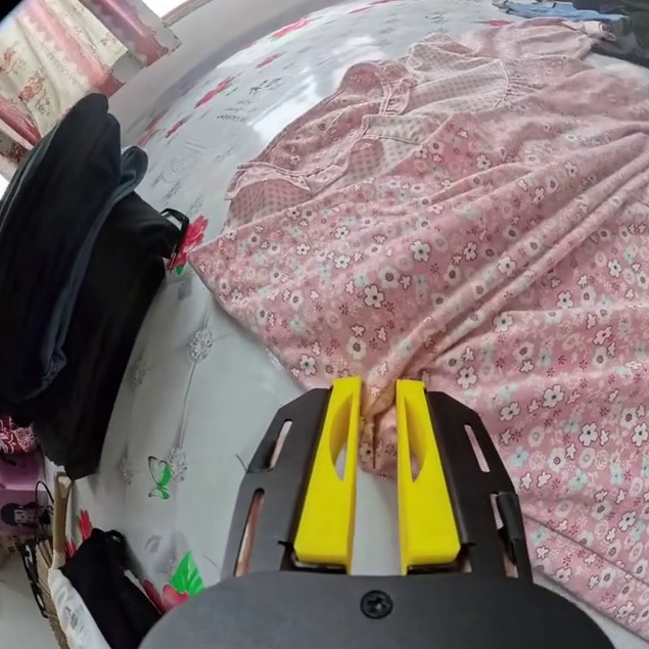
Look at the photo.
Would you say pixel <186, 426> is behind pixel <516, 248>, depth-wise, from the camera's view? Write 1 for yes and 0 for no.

1

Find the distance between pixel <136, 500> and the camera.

Pixel <136, 500> sits about 24.7 centimeters away.

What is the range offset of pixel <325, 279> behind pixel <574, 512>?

Roughly 11.0 centimeters.

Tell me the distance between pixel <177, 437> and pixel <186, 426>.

My estimate is 1.7 centimeters.

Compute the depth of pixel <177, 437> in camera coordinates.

24.1 centimeters or so.

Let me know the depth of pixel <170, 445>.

Approximately 24.3 centimeters.

